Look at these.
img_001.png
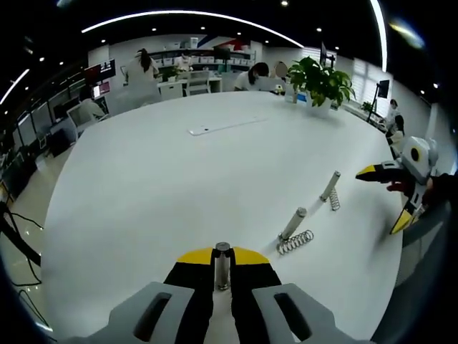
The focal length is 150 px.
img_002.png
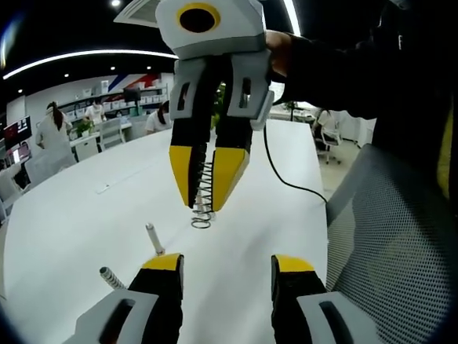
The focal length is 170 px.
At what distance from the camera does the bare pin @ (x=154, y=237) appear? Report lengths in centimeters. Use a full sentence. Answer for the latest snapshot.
The range from the camera to the bare pin @ (x=154, y=237) is 20.2 centimeters.

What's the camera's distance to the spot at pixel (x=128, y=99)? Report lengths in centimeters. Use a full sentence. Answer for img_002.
The estimated depth of the spot at pixel (x=128, y=99) from the camera is 324.8 centimeters.

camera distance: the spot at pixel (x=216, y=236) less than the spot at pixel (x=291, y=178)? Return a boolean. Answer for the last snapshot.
true

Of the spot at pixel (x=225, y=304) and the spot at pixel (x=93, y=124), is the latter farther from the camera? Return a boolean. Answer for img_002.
true

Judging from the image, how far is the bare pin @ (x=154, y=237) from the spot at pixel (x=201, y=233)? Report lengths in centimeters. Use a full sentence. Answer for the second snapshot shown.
The distance from the bare pin @ (x=154, y=237) to the spot at pixel (x=201, y=233) is 8.6 centimeters.

